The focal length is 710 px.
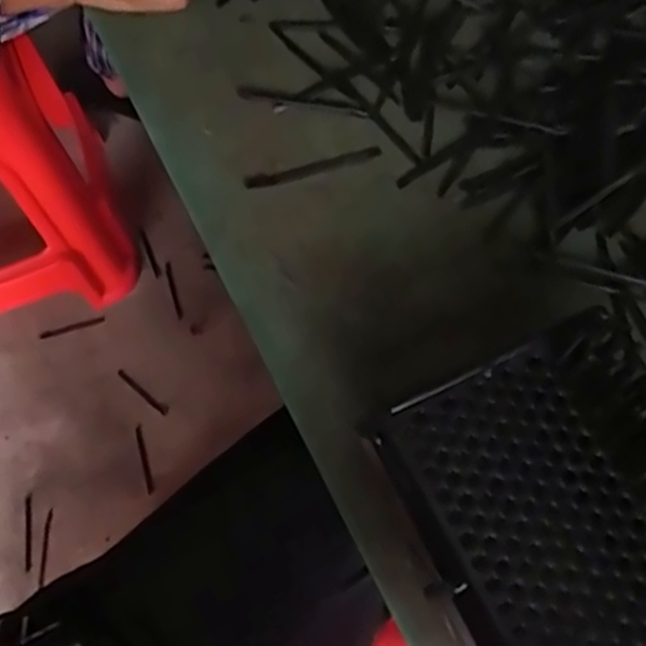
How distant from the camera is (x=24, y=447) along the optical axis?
103.7 cm

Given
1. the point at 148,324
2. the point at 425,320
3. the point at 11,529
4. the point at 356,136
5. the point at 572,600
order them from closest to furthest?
the point at 572,600 → the point at 425,320 → the point at 356,136 → the point at 11,529 → the point at 148,324

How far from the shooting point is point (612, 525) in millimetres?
431

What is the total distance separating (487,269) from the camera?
50.6cm

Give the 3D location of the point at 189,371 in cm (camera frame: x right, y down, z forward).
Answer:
(-20.6, 7.5, 109.3)

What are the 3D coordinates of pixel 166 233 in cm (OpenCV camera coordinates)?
(-25.4, -14.6, 116.0)

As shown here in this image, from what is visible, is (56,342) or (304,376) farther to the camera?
(56,342)

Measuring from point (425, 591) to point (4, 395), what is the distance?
846 millimetres

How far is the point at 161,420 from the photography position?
1.070 metres

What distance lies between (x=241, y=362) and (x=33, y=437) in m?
0.327

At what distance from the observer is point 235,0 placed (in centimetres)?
59.8

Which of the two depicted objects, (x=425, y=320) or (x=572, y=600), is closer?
(x=572, y=600)

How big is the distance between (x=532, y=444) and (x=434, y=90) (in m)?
0.286

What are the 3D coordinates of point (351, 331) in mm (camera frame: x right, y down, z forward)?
(19, 6, 478)

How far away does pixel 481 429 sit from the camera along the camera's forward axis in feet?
1.512

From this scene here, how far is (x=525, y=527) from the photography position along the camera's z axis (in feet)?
1.424

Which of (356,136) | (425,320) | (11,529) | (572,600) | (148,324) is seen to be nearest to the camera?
(572,600)

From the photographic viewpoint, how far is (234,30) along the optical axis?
59.7 cm

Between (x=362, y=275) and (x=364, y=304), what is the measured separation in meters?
0.023

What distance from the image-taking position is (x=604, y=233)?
1.692 feet

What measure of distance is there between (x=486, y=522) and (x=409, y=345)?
12.3 cm

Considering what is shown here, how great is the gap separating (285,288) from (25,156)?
1.894 feet

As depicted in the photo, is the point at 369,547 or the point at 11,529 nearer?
the point at 369,547
